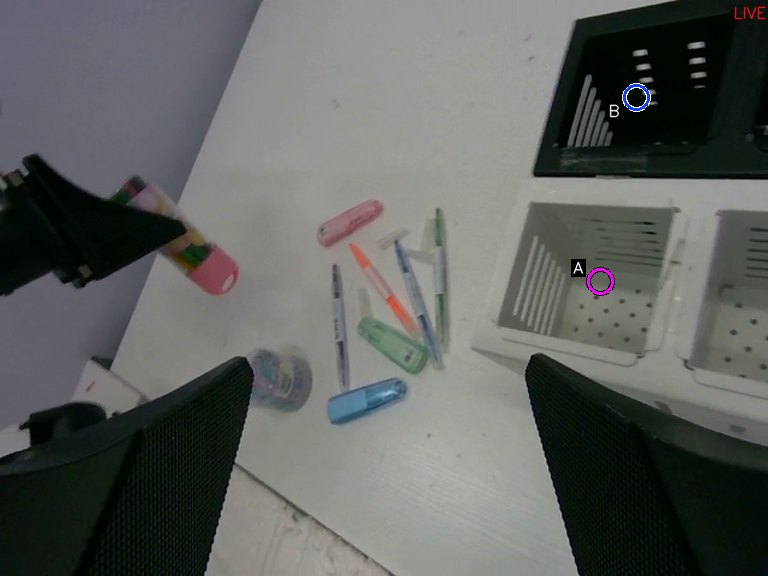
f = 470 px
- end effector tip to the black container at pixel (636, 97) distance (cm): 28.2
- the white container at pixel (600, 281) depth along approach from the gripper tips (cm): 14.1
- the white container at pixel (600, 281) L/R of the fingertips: right
